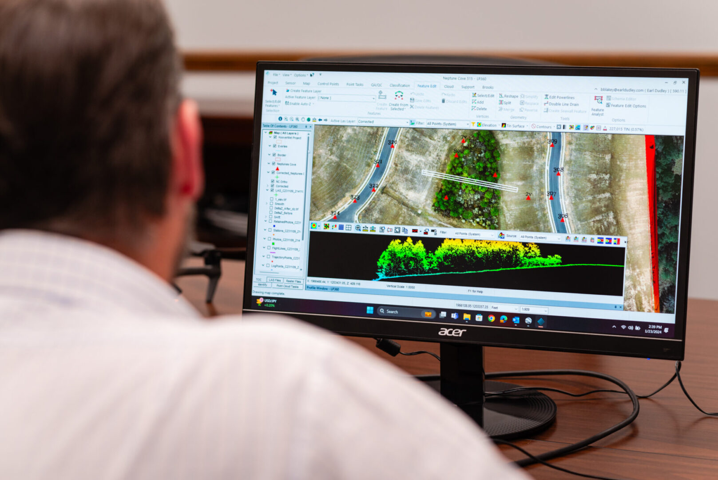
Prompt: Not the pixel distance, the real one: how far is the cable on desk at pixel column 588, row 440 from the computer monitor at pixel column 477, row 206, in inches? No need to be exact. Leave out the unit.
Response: 12

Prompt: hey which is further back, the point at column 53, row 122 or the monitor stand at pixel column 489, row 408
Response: monitor stand at pixel column 489, row 408

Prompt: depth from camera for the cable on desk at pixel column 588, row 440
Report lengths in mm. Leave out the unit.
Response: 1152

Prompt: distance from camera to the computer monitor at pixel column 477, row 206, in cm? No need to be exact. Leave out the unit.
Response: 121

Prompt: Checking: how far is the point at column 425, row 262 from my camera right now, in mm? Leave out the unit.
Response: 1218

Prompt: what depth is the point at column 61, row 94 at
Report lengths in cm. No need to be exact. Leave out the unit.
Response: 79

